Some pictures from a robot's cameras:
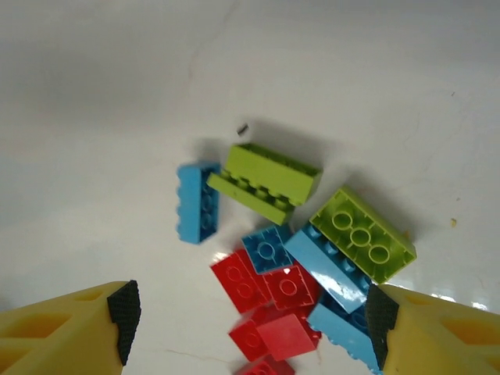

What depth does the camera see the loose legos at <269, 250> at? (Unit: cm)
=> 23.7 cm.
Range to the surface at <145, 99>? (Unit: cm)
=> 28.0 cm.
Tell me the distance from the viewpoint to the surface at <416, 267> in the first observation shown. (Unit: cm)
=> 21.2 cm.
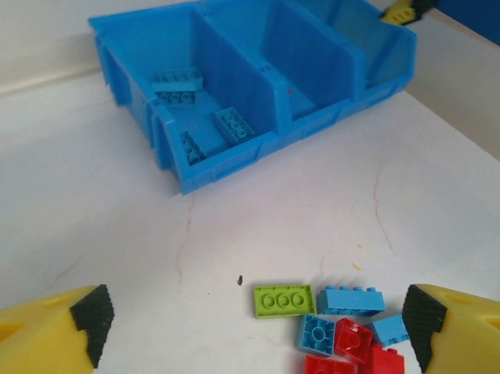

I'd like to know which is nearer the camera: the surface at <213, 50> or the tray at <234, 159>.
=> The tray at <234, 159>.
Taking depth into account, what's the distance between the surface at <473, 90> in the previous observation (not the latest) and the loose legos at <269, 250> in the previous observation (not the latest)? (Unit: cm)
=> 16.8 cm.
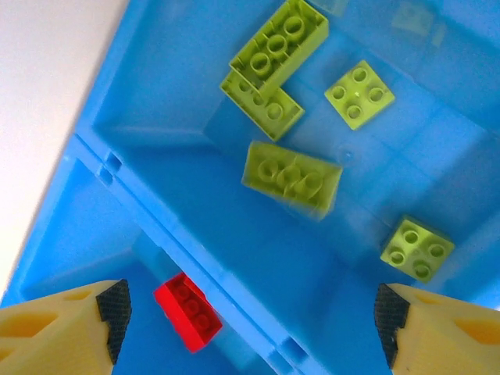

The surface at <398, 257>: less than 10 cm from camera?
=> No.
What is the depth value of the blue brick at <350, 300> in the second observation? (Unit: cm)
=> 31.5 cm.
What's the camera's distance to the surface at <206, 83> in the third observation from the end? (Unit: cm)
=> 25.1 cm.
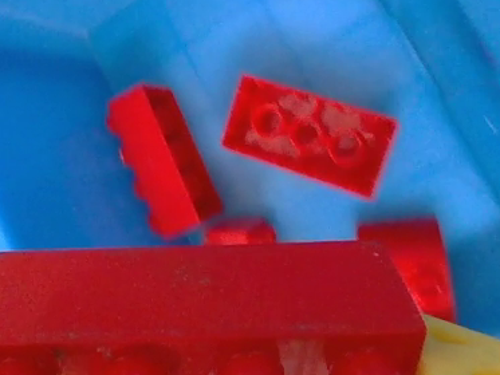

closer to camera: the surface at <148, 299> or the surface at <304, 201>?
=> The surface at <148, 299>.
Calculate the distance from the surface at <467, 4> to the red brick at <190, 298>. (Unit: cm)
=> 8.5 cm.
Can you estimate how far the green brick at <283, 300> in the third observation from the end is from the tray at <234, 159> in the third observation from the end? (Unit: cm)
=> 16.9 cm.
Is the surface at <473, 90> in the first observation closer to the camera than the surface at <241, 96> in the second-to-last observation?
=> Yes.
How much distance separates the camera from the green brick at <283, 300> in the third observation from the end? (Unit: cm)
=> 32.6 cm.
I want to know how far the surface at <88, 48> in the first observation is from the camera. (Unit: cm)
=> 29.7 cm.
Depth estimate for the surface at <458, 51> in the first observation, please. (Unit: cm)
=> 17.9 cm.
